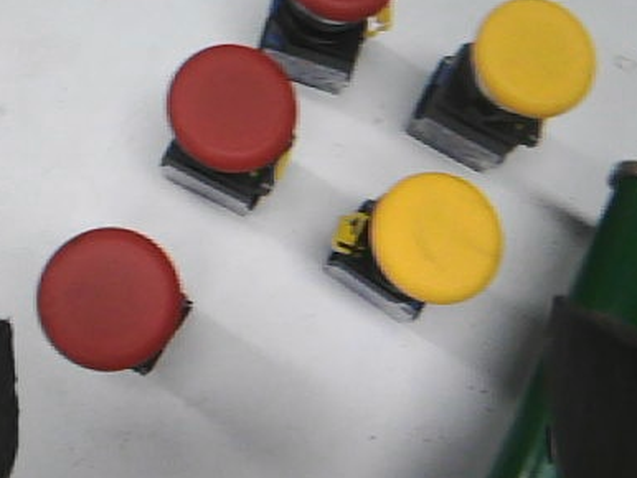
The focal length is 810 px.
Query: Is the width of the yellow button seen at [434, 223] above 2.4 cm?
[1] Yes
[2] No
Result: [1] Yes
